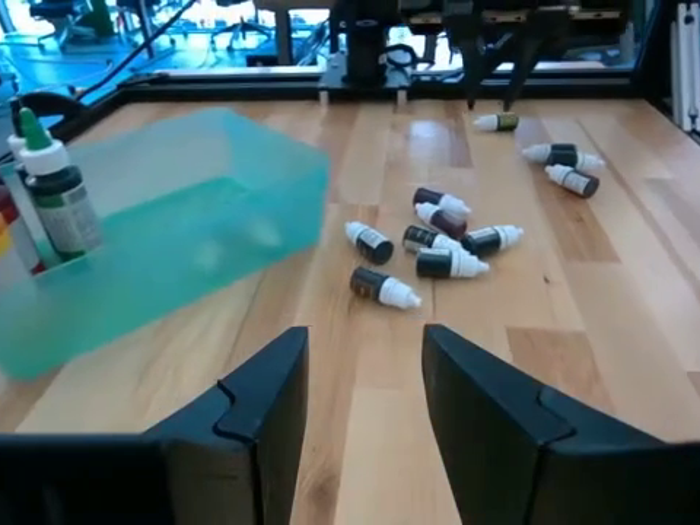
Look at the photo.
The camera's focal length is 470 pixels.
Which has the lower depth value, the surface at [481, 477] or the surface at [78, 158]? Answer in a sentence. Comparing the surface at [481, 477] and the surface at [78, 158], the smaller distance from the camera belongs to the surface at [481, 477].
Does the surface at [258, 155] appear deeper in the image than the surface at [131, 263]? yes
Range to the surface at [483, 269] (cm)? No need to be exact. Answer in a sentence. In this image, the depth of the surface at [483, 269] is roughly 33cm.
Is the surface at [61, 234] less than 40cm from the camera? yes
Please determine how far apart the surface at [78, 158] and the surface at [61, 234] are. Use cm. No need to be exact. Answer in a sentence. The surface at [78, 158] and the surface at [61, 234] are 10cm apart.
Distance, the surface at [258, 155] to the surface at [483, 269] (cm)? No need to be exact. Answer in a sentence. The distance from the surface at [258, 155] to the surface at [483, 269] is 22cm.
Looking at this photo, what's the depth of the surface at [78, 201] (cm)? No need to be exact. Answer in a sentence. The depth of the surface at [78, 201] is 32cm.
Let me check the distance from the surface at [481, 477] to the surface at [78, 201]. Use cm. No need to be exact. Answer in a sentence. The estimated distance from the surface at [78, 201] to the surface at [481, 477] is 33cm.
